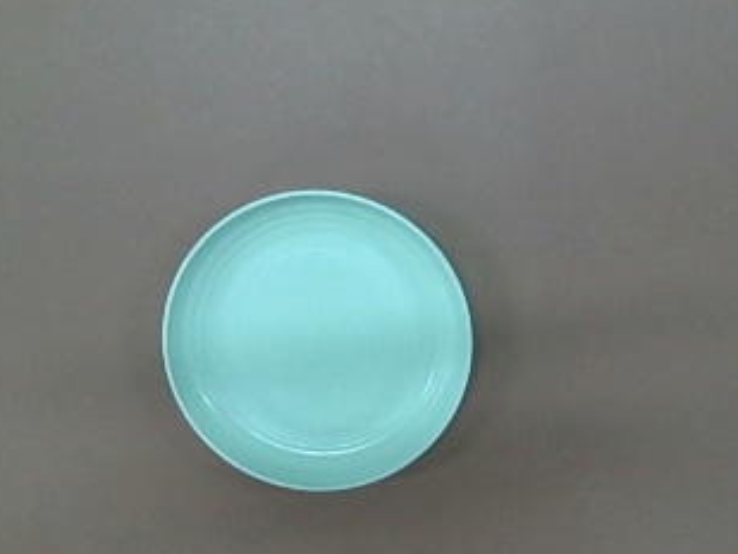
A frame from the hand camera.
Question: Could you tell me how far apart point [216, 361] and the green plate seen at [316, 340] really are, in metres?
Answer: 0.068 metres.

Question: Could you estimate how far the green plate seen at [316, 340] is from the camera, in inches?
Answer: 24.1 inches.

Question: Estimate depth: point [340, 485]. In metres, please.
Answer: 0.606 metres.

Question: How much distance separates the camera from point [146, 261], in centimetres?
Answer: 61.2 centimetres.

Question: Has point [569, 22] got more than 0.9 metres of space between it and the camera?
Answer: No.

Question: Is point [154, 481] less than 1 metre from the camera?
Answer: Yes.

